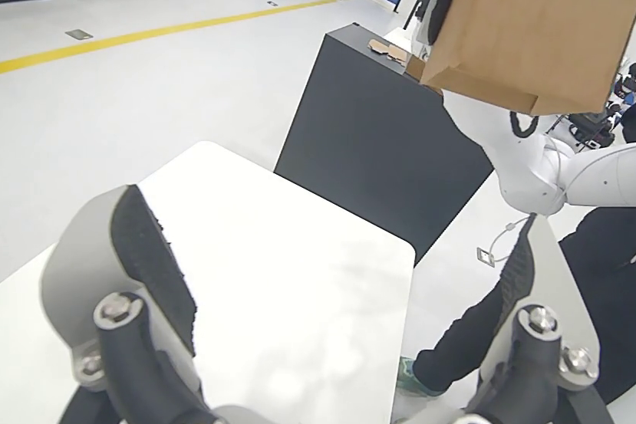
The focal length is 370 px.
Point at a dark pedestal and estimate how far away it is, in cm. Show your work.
Position in the image: (374, 142)
Edges: (304, 89), (470, 196)
Apparent size = sqrt((470 - 304)**2 + (196 - 89)**2) = 197 px
Actual size ~ 70.8 cm
Depth = focal length * actual size / apparent size = 370 * 70.8 / 197 = 133.0 cm
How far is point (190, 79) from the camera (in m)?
2.379
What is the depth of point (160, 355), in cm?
7.5
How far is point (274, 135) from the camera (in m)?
2.279
